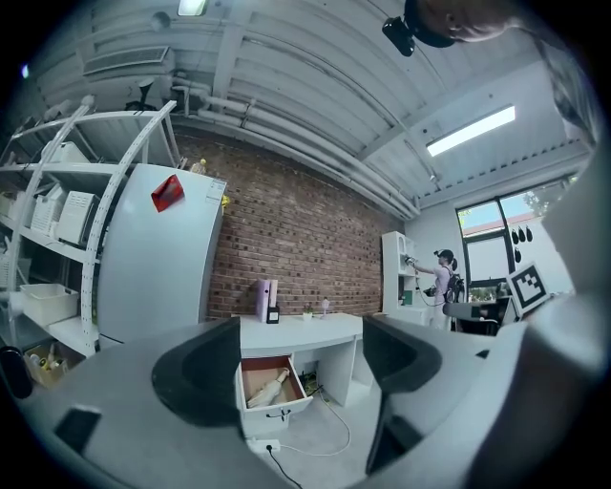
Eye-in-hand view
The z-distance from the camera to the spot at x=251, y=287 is 1.23 m.
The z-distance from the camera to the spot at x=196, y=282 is 0.54 m.
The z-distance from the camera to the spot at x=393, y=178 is 2.32 m.
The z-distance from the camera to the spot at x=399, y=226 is 2.90 m.
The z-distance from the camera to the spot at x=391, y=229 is 2.67 m.
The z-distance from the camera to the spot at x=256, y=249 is 1.32 m.
